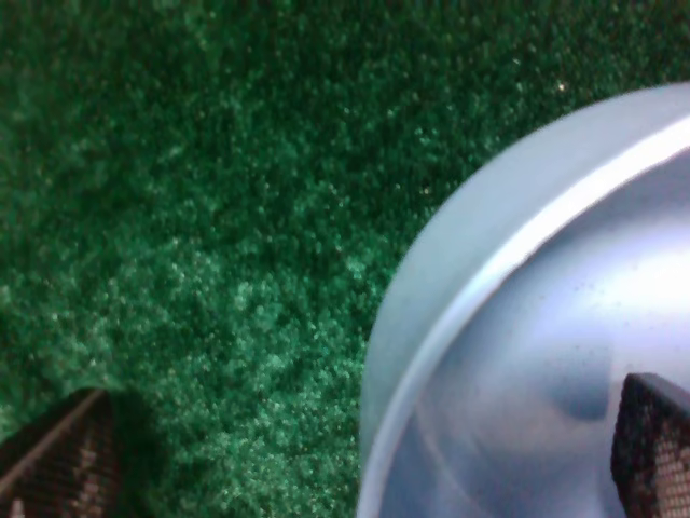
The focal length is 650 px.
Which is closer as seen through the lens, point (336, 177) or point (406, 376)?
point (406, 376)

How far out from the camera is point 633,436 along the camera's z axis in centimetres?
11.6

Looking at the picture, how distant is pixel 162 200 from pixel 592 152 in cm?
7.7

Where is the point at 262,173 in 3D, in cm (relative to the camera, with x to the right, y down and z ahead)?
(-1.5, -1.7, 12.0)

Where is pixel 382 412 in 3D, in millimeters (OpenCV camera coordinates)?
(5, 17, 76)

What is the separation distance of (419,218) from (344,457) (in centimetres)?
5.3

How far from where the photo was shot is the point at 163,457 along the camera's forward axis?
134mm

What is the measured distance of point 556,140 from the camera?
0.285 feet

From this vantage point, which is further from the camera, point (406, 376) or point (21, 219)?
point (21, 219)

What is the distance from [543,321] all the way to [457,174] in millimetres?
34

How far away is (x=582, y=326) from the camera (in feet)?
0.42

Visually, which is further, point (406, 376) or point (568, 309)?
point (568, 309)

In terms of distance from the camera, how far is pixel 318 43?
0.12m

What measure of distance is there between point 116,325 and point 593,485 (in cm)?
10.3

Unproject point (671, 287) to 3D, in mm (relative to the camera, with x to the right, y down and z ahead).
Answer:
(64, 5, 128)

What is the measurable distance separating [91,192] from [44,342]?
31mm

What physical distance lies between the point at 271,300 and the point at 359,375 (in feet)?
0.08

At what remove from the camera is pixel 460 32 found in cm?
11.6

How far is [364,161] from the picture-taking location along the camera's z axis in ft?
0.40

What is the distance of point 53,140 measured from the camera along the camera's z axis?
0.382 ft

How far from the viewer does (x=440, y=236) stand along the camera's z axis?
96 mm
